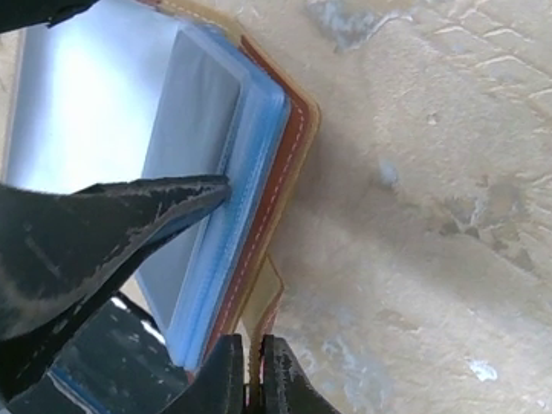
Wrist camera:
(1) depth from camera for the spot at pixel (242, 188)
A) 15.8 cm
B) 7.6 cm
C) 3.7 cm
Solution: A) 15.8 cm
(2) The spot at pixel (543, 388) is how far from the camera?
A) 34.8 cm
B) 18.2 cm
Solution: B) 18.2 cm
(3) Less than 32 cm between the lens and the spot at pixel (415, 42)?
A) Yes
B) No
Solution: A) Yes
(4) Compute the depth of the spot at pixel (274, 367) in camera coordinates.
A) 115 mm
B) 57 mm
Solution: A) 115 mm
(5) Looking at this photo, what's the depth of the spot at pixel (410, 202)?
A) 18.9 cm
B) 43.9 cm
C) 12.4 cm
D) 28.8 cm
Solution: A) 18.9 cm
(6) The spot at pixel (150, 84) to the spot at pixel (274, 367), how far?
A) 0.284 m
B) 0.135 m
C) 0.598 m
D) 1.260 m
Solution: B) 0.135 m
